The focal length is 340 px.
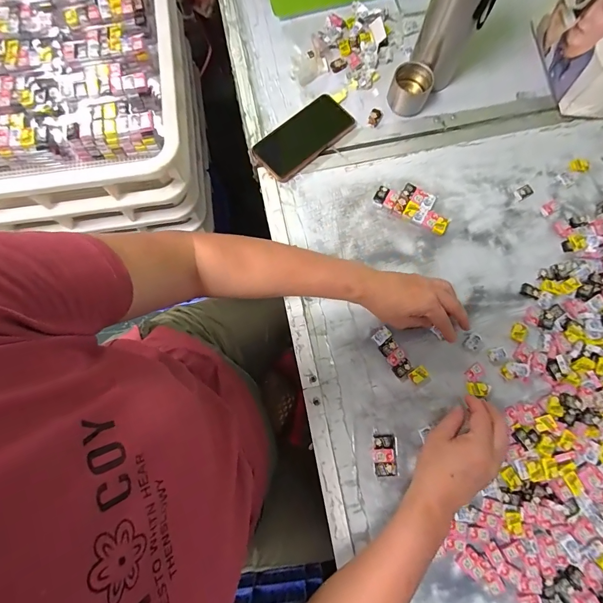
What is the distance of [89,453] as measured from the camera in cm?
21.1

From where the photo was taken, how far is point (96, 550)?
0.634 ft

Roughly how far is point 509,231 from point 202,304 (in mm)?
516

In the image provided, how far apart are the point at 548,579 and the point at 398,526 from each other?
0.239m

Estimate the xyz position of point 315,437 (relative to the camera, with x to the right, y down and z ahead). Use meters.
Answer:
(0.019, 0.186, 0.470)

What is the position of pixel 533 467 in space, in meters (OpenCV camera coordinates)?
(0.301, 0.215, 0.447)

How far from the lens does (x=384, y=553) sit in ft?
1.161

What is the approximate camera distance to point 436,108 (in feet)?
1.881

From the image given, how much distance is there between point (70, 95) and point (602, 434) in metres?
0.866

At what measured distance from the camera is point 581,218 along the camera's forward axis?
52.9cm

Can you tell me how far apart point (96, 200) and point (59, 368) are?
15.65 inches

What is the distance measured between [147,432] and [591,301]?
0.577 m

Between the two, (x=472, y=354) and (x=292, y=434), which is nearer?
(x=472, y=354)

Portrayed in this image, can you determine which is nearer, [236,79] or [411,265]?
[411,265]

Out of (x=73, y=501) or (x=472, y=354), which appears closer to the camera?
(x=73, y=501)

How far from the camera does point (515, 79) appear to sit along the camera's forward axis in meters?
0.587

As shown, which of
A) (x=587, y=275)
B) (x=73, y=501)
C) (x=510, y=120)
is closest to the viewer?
(x=73, y=501)

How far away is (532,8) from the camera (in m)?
0.620

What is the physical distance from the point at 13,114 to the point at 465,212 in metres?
0.672

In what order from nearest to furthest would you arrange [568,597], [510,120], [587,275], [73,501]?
[73,501] < [568,597] < [587,275] < [510,120]

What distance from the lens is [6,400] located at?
18.3 cm

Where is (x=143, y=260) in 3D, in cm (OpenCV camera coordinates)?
(-14.7, -3.8, 32.1)

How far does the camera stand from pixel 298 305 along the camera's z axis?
0.510m
